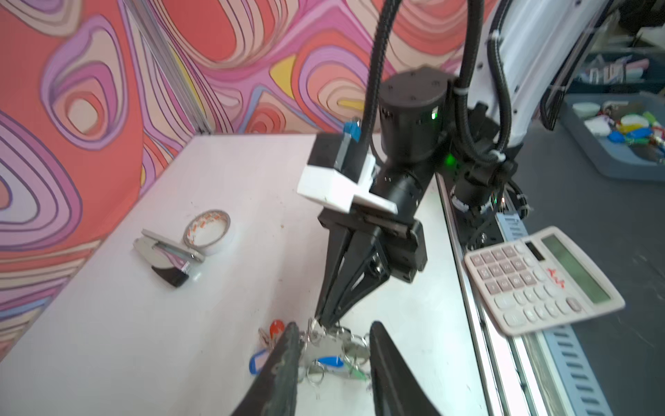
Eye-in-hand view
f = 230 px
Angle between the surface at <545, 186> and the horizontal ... 0°
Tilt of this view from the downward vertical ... 42°
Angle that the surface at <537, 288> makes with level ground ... 9°
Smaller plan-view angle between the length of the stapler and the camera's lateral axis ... 23°
